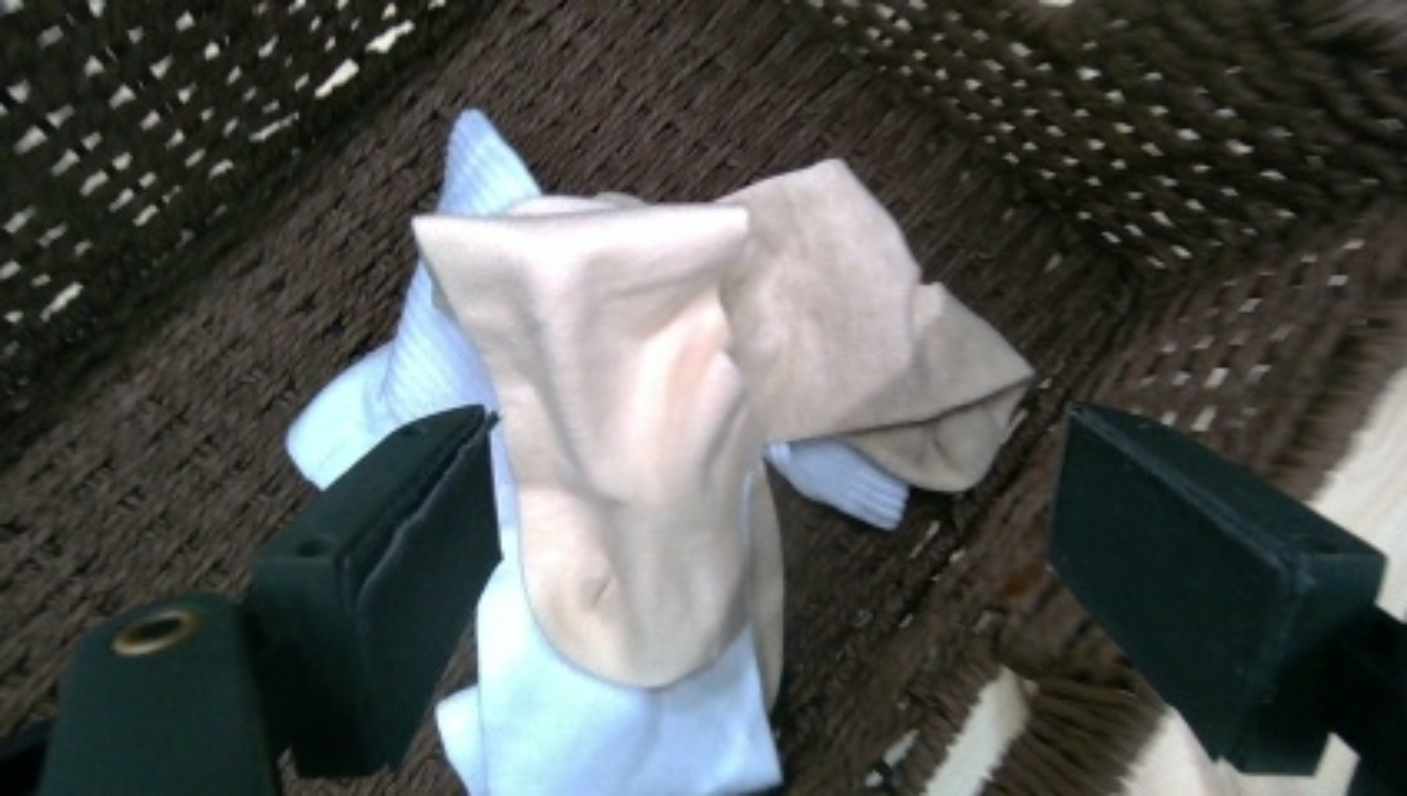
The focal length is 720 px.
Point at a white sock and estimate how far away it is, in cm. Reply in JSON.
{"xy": [824, 465], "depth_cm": 22.5}
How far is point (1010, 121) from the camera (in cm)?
23.5
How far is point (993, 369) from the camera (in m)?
0.22
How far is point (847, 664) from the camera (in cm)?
22.3
